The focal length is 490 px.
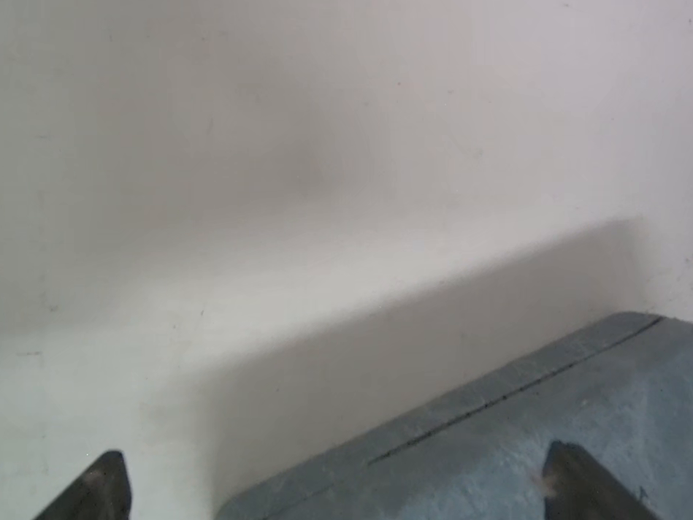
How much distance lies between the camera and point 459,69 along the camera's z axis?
0.549ft

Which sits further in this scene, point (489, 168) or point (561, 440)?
point (489, 168)

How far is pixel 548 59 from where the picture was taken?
0.589 ft

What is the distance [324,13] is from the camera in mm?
151

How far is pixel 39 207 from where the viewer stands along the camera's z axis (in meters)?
0.128

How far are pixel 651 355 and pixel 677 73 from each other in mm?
122

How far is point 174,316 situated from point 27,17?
0.085m

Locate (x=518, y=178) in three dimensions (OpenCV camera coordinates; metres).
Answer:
(0.062, -0.028, 0.176)

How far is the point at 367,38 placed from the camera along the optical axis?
0.512 ft

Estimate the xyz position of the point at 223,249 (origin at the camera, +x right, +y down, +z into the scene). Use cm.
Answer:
(-3.6, -0.4, 14.3)

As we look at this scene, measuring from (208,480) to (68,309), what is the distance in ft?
0.190

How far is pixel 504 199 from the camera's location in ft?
0.571

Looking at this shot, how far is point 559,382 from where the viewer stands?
15.4 cm

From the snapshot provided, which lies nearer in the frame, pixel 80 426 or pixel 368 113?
pixel 80 426

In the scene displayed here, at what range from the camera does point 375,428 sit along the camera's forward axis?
157 millimetres

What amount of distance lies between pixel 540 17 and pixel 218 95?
126 mm

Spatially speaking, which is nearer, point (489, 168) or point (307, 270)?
point (307, 270)

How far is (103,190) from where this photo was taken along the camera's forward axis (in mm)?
133

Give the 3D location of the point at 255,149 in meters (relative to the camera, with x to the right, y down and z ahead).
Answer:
(-0.027, -0.032, 0.145)
